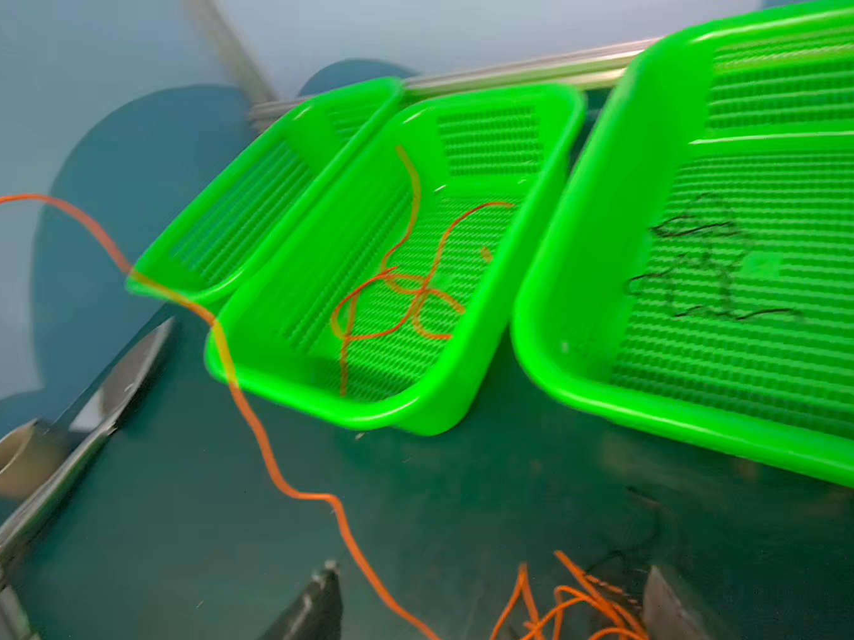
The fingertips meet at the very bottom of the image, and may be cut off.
Taken left-right from the claw, the green perforated plastic basket near (806, 287) is located 24.2 centimetres to the right.
The axial distance from the jaws to the green perforated plastic basket near (806, 287) is 24.5 centimetres.
